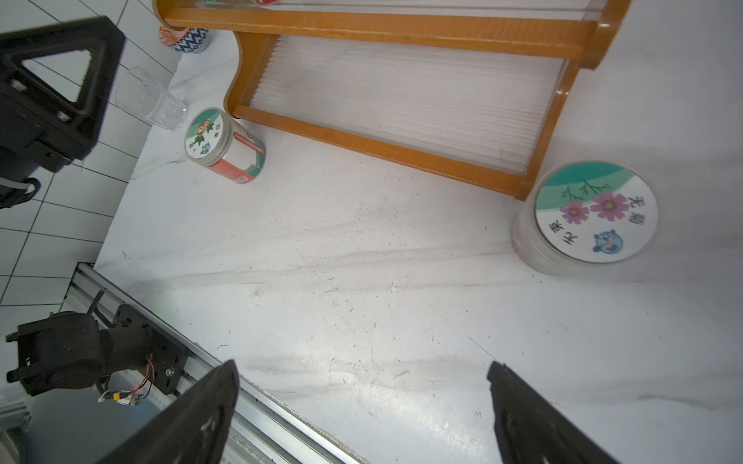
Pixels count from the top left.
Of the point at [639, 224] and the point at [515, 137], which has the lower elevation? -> point at [515, 137]
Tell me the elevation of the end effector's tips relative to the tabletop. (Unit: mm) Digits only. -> 229
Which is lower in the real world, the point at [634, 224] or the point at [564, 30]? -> point at [634, 224]
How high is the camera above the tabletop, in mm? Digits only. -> 327
